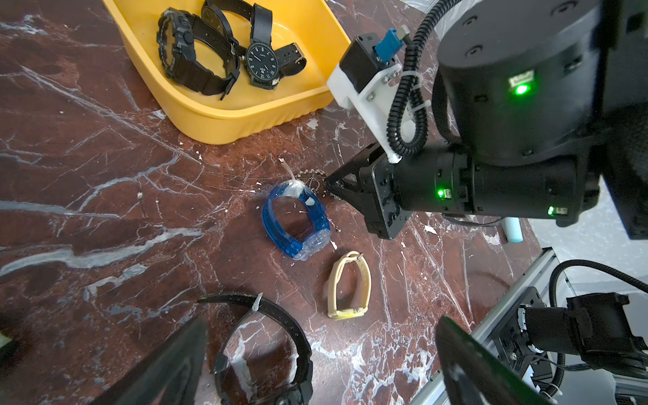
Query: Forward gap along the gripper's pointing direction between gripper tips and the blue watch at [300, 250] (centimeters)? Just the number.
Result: 10.8
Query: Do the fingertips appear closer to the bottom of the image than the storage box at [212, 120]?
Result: yes
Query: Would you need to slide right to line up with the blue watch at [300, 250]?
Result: no
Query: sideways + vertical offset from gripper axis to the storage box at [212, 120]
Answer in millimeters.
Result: 89 to the left; 60 up
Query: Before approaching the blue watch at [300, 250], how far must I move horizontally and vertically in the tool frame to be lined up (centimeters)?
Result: 2.1 to the left; 4.7 down
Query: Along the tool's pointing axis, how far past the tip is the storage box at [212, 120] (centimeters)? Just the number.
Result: 13.0
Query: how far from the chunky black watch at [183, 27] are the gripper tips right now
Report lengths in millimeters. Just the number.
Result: 249
